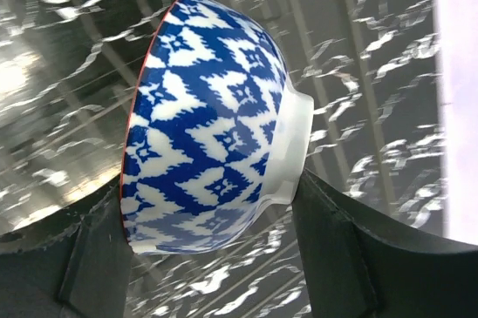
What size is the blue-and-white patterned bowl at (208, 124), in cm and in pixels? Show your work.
Physical span ≈ 9.1 cm
Edge pixels: (197, 252), (239, 13)
Span in the image = sqrt((239 - 197)^2 + (252 - 13)^2) = 243 px
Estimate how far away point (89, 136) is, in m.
0.266
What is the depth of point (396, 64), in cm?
37.4
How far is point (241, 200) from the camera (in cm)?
11.5
